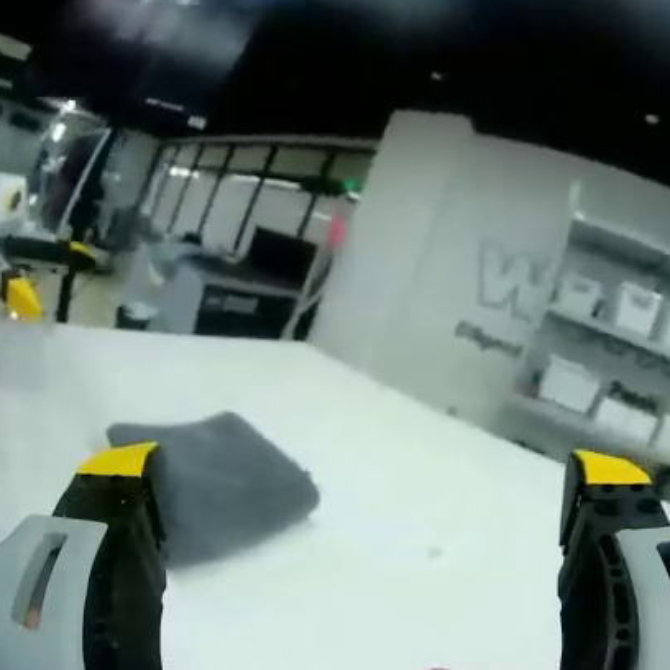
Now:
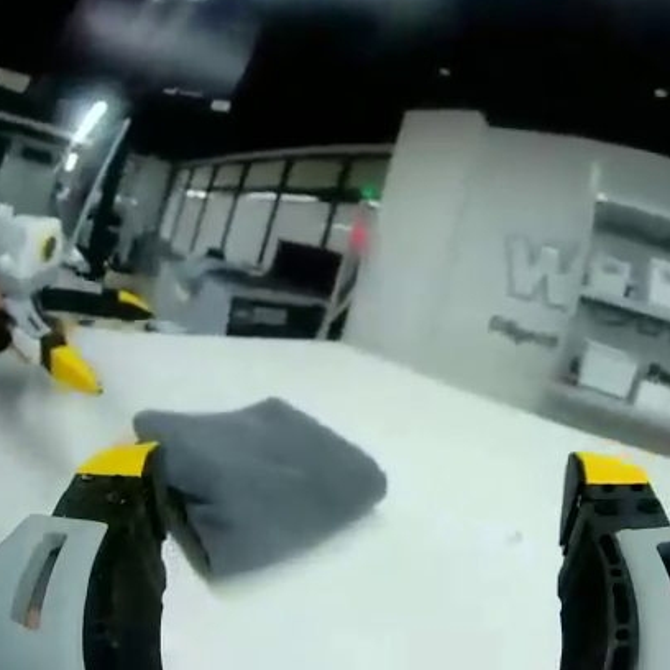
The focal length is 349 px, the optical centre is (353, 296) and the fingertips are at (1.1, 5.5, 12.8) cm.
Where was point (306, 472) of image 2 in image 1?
[247, 482]
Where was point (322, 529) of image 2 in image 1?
[259, 536]
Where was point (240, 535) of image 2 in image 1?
[191, 536]
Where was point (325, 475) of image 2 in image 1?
[265, 486]
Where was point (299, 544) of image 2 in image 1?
[237, 547]
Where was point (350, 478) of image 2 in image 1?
[287, 491]
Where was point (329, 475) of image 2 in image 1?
[268, 487]
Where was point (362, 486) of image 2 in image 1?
[297, 499]
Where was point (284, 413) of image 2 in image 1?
[236, 427]
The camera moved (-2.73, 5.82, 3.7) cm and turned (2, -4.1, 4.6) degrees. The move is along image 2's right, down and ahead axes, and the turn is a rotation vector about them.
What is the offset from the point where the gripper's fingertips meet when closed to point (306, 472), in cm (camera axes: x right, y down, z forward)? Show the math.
In image 1: (247, 482)
Lens distortion: too large to triangulate
Depth ≈ 26.5 cm
Right of the camera ≈ -4.0 cm
Down from the camera ≈ 14.8 cm
Offset = (right, down, depth) − fingertips = (-4.0, 14.8, 26.5) − (1.1, 5.5, 12.8) = (-5.1, 9.3, 13.7) cm
Between the fingers? no
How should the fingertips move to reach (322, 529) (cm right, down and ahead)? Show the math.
In image 1: (259, 536)
Lens distortion: too large to triangulate
Depth ≈ 22.7 cm
Right of the camera ≈ -2.4 cm
Down from the camera ≈ 18.2 cm
Offset = (right, down, depth) − fingertips = (-2.4, 18.2, 22.7) − (1.1, 5.5, 12.8) = (-3.5, 12.7, 9.9) cm
Between the fingers? no
